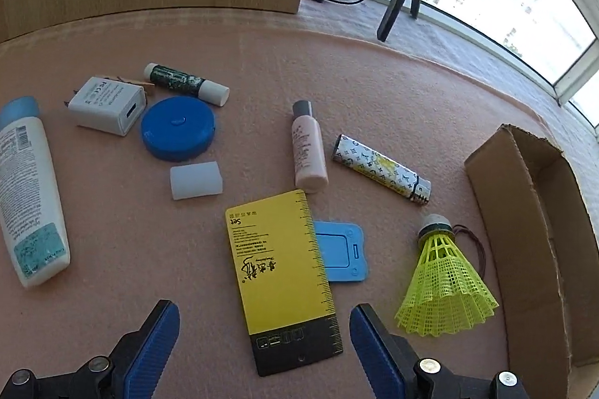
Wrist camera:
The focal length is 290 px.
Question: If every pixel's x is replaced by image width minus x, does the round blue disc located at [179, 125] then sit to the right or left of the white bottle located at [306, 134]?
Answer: right

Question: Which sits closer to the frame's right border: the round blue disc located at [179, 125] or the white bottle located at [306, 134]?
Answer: the white bottle

